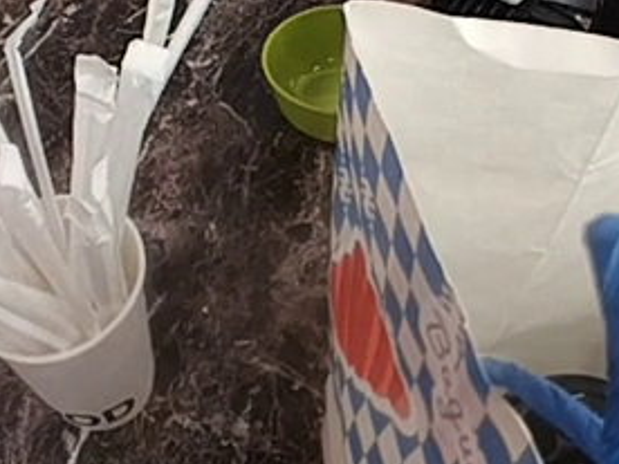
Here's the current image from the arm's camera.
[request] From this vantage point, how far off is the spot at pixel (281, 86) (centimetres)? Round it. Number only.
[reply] 52
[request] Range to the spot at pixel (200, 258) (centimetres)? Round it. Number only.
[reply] 47
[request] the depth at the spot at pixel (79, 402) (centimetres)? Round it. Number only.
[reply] 36
